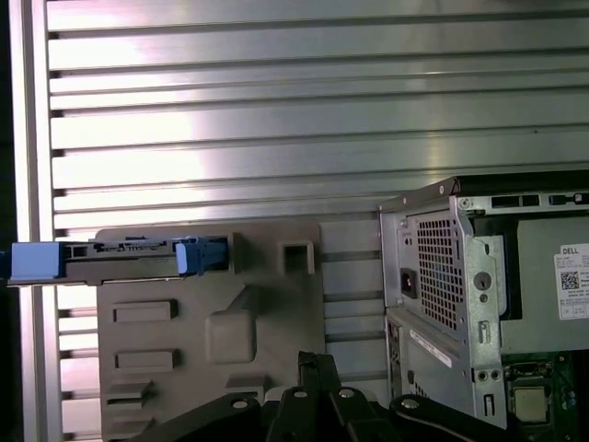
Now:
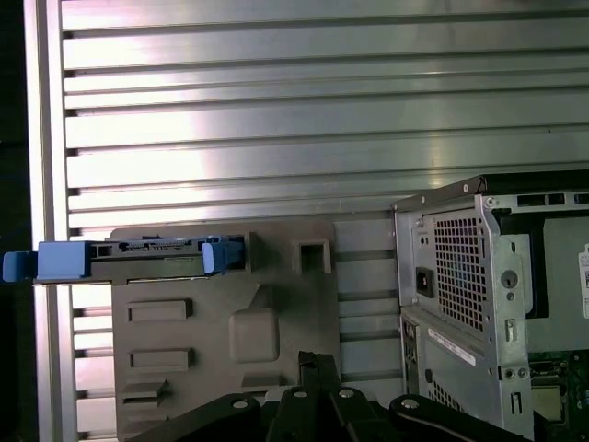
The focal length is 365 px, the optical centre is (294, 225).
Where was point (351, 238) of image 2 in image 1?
[338, 239]
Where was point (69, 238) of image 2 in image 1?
[54, 238]
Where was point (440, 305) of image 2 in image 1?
[422, 306]
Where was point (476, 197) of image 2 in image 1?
[450, 198]
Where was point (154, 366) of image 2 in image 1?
[138, 367]
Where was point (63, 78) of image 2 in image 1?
[49, 79]
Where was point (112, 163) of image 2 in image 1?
[98, 164]
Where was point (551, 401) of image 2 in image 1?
[536, 402]
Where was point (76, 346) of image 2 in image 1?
[62, 347]
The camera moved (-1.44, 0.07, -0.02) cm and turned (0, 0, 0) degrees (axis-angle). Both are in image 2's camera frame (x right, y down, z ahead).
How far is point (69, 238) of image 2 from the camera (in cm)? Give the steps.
Same point in image 1: (54, 238)
Lens distortion: small
With the camera's turn undone = (54, 238) rotated by (0, 0, 0) degrees = (54, 238)
Disparity in x = 54 − 69 = -15 px
Pixels from centre = 54 − 294 = -240 px
Depth = (focal length × move right − pixels from centre × move ahead) ÷ disparity = (365 × (-1.44) − (-240) × (-0.02)) ÷ (-15) = (-525.6 − 4.8) ÷ (-15) = -530.4 ÷ (-15) = 35.4 cm
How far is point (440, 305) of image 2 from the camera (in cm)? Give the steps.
Same point in image 1: (422, 306)
Lens distortion: small
With the camera's turn undone = (422, 306) rotated by (0, 0, 0) degrees = (422, 306)
Disparity in x = 422 − 440 = -18 px
Pixels from centre = 422 − 294 = 128 px
Depth = (focal length × move right − pixels from centre × move ahead) ÷ disparity = (365 × (-1.44) − 128 × (-0.02)) ÷ (-18) = (-525.6 − (-2.56)) ÷ (-18) = -523.04 ÷ (-18) = 29.1 cm
